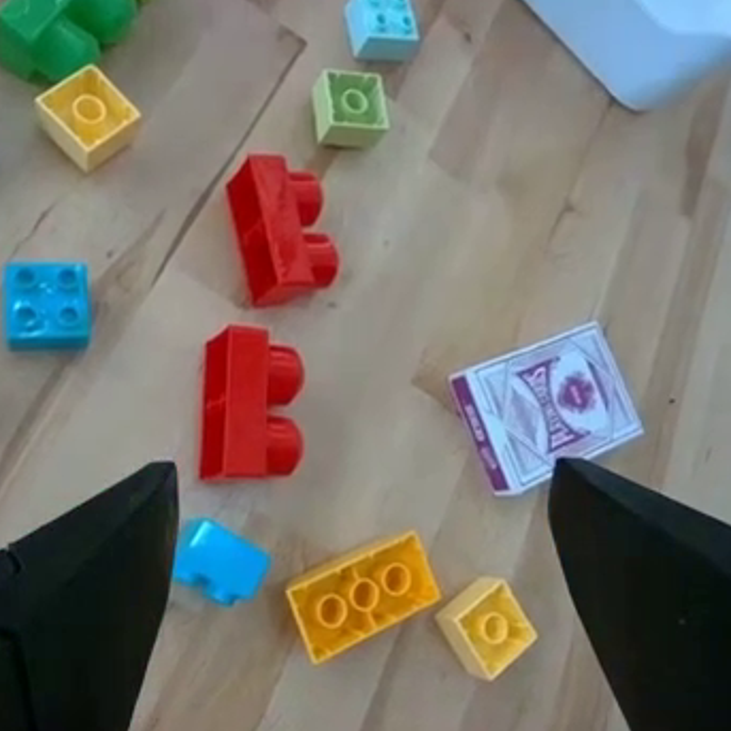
> Suppose the yellow block at pixel (x=482, y=623) is centered in the frame; which way should the camera turn to center the green plastic block at pixel (x=350, y=96) instead, left or right?
left
> Is pulling the green plastic block at pixel (x=350, y=96) to the right in the photo a way to move it away from the yellow block at pixel (x=482, y=623)?
no
